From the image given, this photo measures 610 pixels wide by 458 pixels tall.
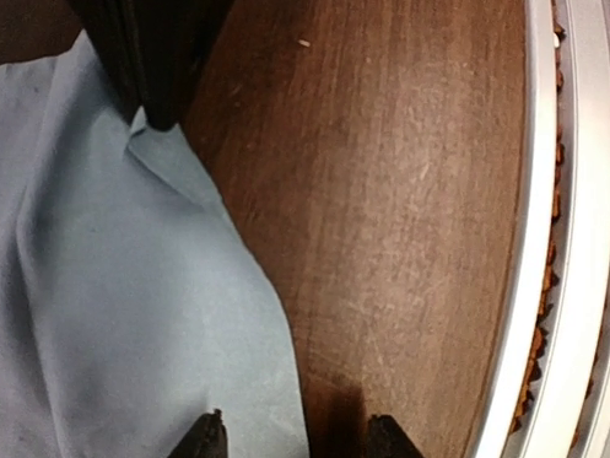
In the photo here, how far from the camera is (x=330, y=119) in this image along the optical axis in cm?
11.2

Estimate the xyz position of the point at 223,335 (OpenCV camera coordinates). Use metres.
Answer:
(-0.021, 0.028, 0.103)

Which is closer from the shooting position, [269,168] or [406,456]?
[406,456]

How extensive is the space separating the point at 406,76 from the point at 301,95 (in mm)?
33

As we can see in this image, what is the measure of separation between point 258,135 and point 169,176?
2.6 cm

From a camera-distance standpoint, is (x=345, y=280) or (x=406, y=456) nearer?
(x=406, y=456)

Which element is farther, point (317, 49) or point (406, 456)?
point (317, 49)

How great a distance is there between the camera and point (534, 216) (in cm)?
11.5

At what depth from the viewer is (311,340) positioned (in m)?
0.106

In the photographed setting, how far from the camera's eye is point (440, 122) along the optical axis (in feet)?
0.378

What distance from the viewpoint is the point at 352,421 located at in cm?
10.5

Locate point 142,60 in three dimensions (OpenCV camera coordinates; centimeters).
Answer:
(-3.3, -3.4, 7.4)

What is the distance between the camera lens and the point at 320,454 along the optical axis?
0.103 meters

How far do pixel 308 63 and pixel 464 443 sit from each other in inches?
4.81

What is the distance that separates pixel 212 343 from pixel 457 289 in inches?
2.70

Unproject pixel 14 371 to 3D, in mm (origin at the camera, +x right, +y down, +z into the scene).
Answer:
(-85, 43, 96)

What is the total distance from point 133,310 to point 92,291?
1.3 centimetres

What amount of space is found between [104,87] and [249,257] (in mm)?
65

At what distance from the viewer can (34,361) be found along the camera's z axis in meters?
0.097

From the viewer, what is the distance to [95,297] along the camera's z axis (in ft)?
0.330

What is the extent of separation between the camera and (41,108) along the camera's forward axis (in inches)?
4.09
